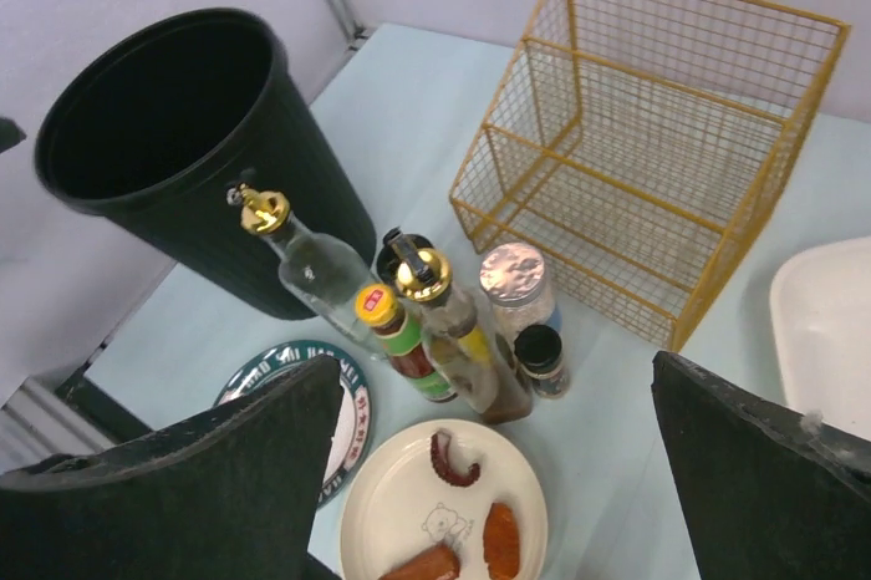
- If the cap @ column 377, row 305 is to end up where the black-lidded jar @ column 538, row 342 is now, must it go right or left in the camera view?
Options: left | right
- right
- If this photo were turned upside down, which would then appear higher in it: the gold pourer @ column 266, row 208 or the cap @ column 377, row 305?
Options: the gold pourer | the cap
- the cap
- Is the black-lidded jar @ column 538, row 342's center x pixel coordinate less than the cap @ column 377, row 305's?
Options: yes | no
- no
- Hooking the gold pourer @ column 266, row 208 and towing it rightward across the picture would take it which way, away from the centre or toward the centre?
Options: away from the centre | toward the centre
- toward the centre
- If a horizontal line sweeps up the photo from its bottom edge, which would it touch first, the black-lidded jar @ column 538, row 342 or the gold pourer @ column 266, row 208?
Options: the black-lidded jar | the gold pourer
- the black-lidded jar
- In the picture, is moving to the gold pourer @ column 266, row 208 from the centre a move away from or towards the right edge?
Options: towards | away from
- away from
